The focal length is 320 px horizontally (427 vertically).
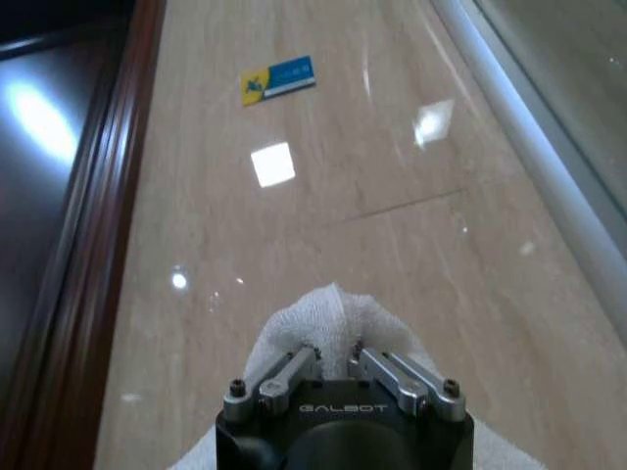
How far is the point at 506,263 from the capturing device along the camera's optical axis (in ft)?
1.098

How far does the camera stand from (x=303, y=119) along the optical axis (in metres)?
0.475

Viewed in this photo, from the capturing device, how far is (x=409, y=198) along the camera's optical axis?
389 millimetres

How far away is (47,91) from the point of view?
0.787 m

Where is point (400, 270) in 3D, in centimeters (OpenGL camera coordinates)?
(9.4, -2.4, -34.8)

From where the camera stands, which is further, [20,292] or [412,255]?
[20,292]

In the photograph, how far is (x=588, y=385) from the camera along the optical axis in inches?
10.83

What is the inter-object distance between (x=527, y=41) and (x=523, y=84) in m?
0.068

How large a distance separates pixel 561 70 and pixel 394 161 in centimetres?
24.2

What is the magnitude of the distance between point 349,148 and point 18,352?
1.810 feet

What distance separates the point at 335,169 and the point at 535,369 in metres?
0.275

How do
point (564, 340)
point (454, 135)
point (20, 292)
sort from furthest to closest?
point (20, 292) → point (454, 135) → point (564, 340)

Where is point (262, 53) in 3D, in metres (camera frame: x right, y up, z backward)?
(-0.095, 0.254, -0.562)

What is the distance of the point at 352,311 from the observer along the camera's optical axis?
18.7 centimetres

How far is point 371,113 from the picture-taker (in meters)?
0.463

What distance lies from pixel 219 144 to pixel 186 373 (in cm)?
26.0

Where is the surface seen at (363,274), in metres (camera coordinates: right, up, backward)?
(0.055, -0.027, -0.352)

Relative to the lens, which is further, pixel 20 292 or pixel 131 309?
pixel 20 292

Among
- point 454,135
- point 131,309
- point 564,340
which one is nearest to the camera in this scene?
point 564,340

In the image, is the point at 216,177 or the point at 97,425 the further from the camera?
the point at 216,177

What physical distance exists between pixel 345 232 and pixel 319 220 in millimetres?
35

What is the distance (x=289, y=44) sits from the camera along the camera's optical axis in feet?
1.847

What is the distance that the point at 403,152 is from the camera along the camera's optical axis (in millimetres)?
423
